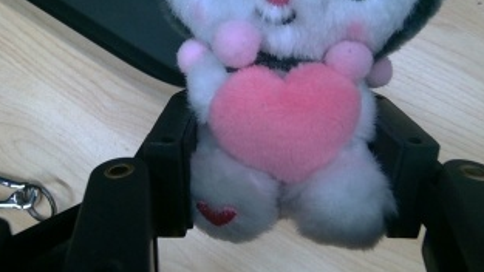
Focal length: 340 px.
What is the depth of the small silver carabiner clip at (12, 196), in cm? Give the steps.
Physical size ≈ 1.8 cm
Edges: (10, 208), (15, 180)
Apparent size = √((15 − 10)² + (208 − 180)²) = 28 px
Distance from the camera = focal length × physical size / apparent size = 340 × 1.8 / 28 = 21.9 cm
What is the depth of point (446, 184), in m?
0.067
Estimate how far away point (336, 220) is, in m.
0.075
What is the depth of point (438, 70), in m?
0.224
